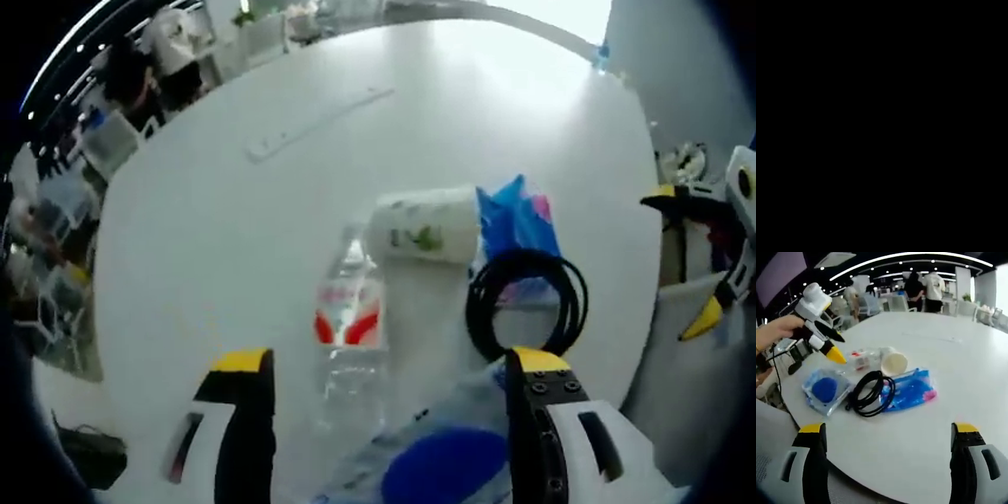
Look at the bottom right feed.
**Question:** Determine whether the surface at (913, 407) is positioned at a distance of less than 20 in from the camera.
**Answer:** Yes.

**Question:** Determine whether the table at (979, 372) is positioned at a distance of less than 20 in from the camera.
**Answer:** Yes.

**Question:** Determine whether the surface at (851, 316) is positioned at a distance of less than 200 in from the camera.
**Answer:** Yes.

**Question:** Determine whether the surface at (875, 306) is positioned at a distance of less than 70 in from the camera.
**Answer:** No.

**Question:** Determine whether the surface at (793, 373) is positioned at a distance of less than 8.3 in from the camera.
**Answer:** No.

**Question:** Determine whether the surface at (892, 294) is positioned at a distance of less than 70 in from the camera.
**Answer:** No.

